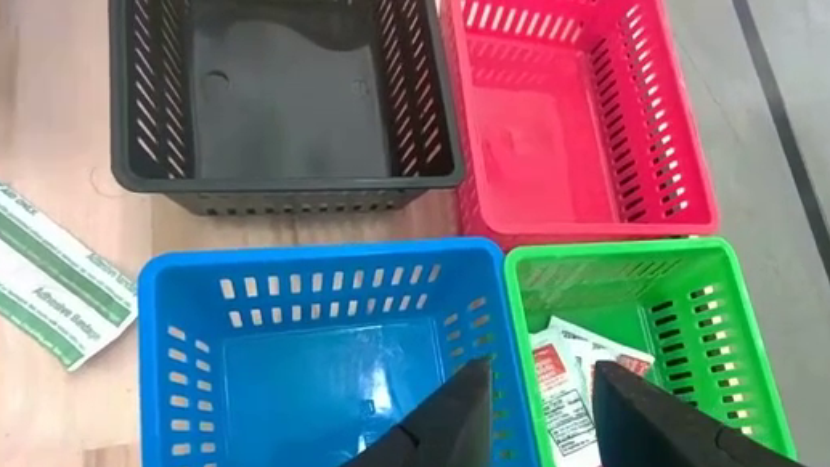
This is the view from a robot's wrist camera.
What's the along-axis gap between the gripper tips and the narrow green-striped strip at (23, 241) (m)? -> Roughly 0.086m ahead of the tips.
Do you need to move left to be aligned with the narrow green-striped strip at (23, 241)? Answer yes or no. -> yes
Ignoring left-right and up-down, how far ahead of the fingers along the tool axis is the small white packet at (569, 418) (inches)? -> I'd say 3.7in.
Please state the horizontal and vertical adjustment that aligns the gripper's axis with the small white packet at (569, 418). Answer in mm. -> You'd move 22mm to the right and 73mm down.
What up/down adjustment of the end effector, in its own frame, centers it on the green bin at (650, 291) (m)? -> The gripper should go 0.035m down.
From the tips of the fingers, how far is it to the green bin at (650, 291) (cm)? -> 16.3cm, roughly.
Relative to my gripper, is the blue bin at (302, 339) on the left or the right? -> Left, no doubt.
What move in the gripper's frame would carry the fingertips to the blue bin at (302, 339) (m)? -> It's 0.087m to the left, 0.036m down and 0.094m forward in the gripper's frame.
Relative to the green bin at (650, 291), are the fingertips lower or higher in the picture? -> The fingertips are lower in the picture.
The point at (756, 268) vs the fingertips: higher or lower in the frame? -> The point at (756, 268) is higher in the frame.
